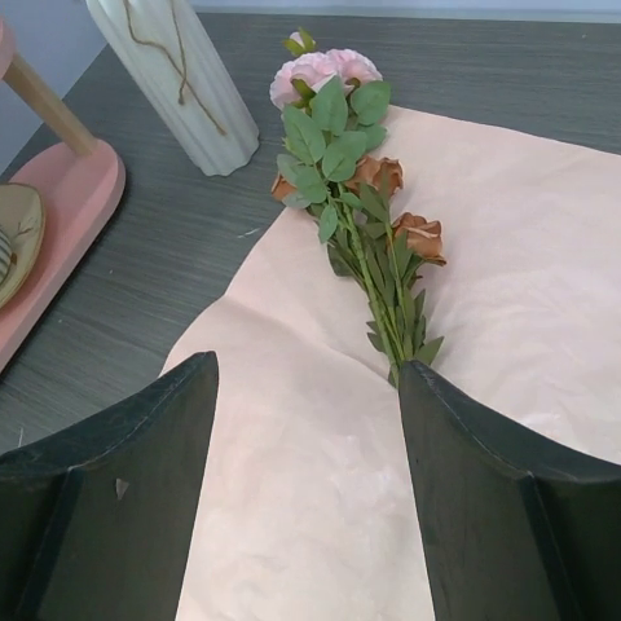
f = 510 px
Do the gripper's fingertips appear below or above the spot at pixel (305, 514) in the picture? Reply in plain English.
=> The gripper's fingertips appear above the spot at pixel (305, 514) in the picture.
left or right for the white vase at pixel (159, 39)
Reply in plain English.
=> I'm going with left.
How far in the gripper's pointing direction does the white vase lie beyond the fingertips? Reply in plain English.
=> Approx. 14.1 in.
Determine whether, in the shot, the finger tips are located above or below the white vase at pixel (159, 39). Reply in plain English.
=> The finger tips appear below the white vase at pixel (159, 39) in the shot.
